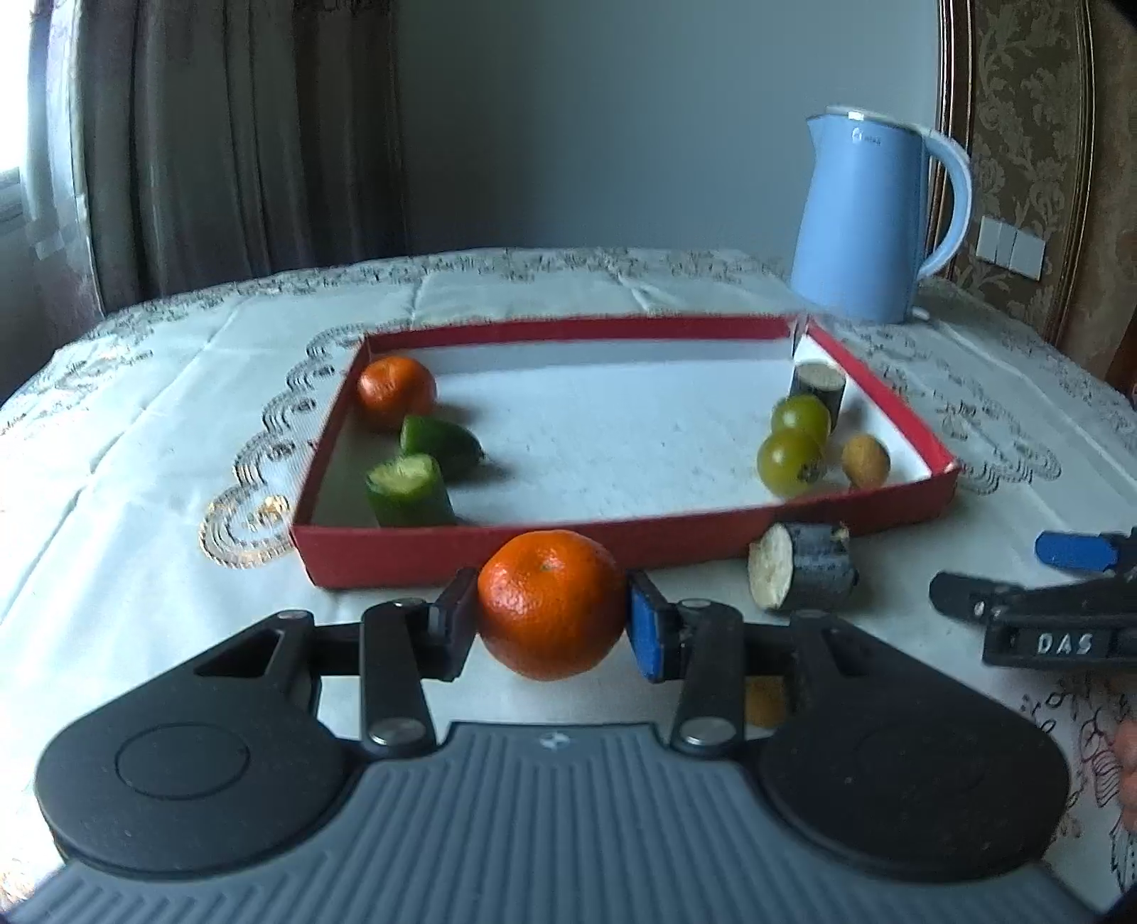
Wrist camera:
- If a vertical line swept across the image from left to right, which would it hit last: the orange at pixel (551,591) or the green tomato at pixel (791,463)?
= the green tomato
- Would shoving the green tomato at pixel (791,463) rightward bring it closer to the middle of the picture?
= no
